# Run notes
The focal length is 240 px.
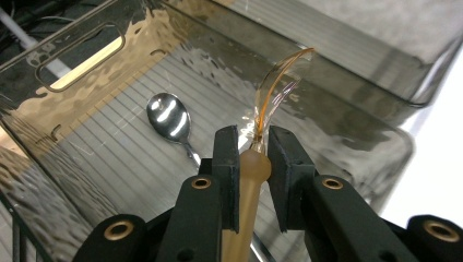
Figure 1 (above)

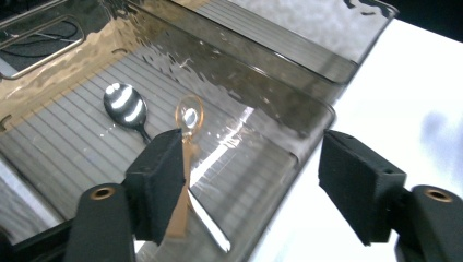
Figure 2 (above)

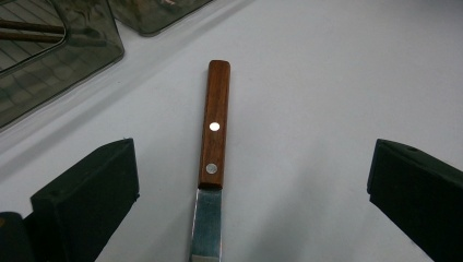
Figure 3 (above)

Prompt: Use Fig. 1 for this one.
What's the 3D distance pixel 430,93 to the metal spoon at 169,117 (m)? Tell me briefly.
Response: Approximately 0.196 m.

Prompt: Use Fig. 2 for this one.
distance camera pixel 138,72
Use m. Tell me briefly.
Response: Approximately 0.271 m.

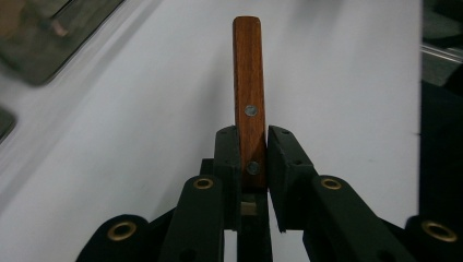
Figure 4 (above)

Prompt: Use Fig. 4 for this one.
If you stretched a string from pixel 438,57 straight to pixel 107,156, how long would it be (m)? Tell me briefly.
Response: Just about 1.468 m.

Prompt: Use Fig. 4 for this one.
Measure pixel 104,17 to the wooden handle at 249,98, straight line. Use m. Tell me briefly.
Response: It comes to 0.175 m.

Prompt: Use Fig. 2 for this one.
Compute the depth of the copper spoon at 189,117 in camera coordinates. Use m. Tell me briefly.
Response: 0.243 m or so.

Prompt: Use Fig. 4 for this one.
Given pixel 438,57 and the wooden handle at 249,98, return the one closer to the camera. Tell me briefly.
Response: I'd say the wooden handle at 249,98.

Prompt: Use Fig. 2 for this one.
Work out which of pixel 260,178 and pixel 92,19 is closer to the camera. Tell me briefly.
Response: Pixel 260,178 sits closer.

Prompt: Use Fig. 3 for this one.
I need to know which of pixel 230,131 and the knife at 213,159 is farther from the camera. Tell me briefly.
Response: I think pixel 230,131.

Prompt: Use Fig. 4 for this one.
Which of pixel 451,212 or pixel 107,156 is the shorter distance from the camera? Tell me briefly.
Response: That's pixel 107,156.

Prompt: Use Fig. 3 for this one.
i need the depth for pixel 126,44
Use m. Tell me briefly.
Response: Somewhere near 0.198 m.

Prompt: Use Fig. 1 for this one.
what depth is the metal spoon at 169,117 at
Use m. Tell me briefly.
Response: It's about 0.213 m away.

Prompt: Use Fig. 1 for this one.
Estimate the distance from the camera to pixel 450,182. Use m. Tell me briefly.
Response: 0.203 m from the camera.

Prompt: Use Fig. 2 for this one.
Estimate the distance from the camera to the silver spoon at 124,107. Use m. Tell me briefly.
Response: It's about 0.220 m away.

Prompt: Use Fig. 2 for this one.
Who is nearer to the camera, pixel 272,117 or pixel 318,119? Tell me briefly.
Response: It's pixel 318,119.

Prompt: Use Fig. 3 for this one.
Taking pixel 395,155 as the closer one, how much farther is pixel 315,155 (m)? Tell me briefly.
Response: Roughly 0.074 m farther from the camera.

